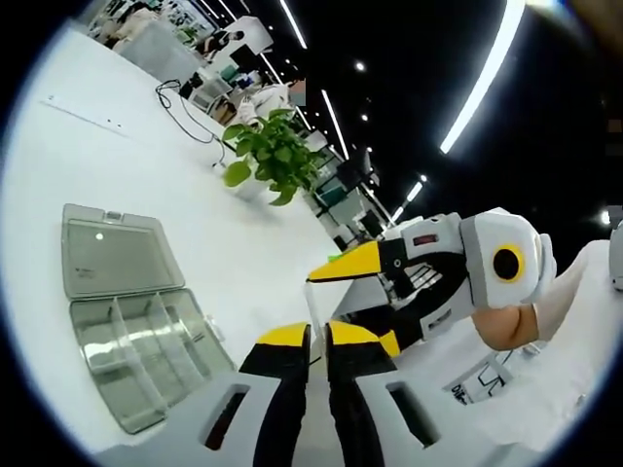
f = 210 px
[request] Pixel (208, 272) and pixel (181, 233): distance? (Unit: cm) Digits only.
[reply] 9
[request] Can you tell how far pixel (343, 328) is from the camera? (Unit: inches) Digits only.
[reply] 4
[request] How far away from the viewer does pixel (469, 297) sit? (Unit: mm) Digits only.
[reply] 129
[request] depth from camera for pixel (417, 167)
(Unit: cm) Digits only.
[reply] 387
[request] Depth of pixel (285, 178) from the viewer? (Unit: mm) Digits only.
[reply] 603
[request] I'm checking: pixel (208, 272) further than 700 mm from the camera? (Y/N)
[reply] N
